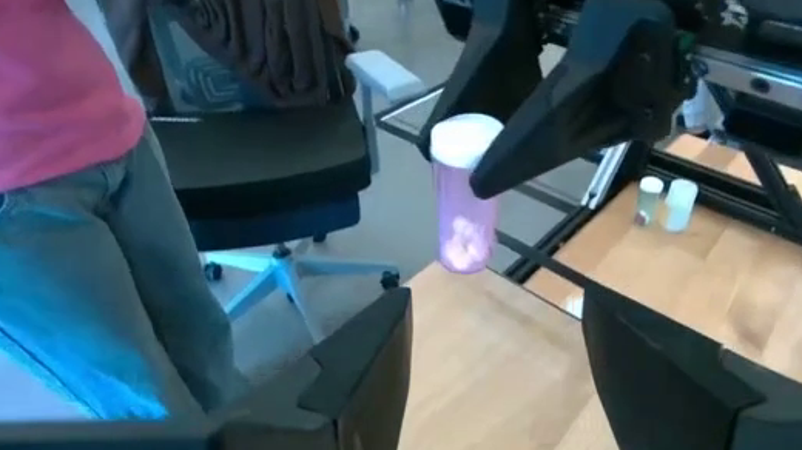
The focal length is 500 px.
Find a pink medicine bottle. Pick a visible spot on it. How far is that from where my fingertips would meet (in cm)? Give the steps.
Where the fingertips would meet: at (505, 309), depth ~ 10.9 cm
Pink medicine bottle: at (465, 205), depth ~ 18.5 cm
Forward = object depth - fingertip depth = 18.5 - 10.9 = 7.6 cm
Right of the fingertips ~ -0.8 cm
Down from the fingertips ~ -2.6 cm
Straight-line distance = sqrt(forward**2 + right**2 + down**2) = sqrt(7.6**2 + (-0.8)**2 + (-2.6)**2) = 8.1 cm
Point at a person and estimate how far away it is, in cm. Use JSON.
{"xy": [60, 182], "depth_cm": 67.1}
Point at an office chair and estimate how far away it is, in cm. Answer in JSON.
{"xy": [276, 151], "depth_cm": 116.7}
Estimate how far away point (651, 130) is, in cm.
19.2
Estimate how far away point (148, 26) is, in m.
1.195
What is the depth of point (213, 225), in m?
1.109
